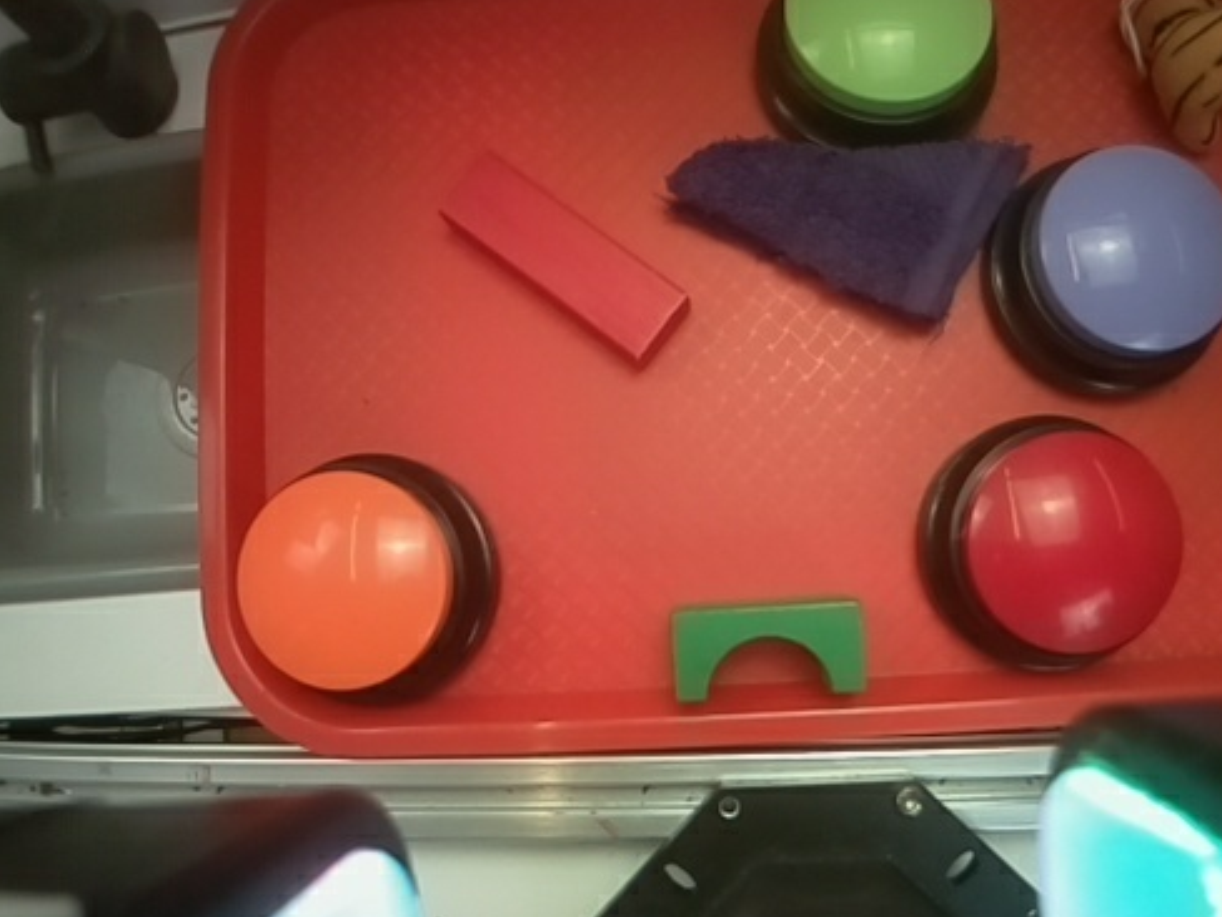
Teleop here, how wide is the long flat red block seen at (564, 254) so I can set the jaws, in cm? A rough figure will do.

around 3 centimeters

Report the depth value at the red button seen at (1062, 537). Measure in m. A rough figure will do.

around 0.27 meters

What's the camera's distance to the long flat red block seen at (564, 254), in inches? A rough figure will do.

around 11 inches

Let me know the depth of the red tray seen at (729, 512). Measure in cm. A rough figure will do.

around 29 centimeters

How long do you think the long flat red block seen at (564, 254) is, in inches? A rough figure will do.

around 4 inches

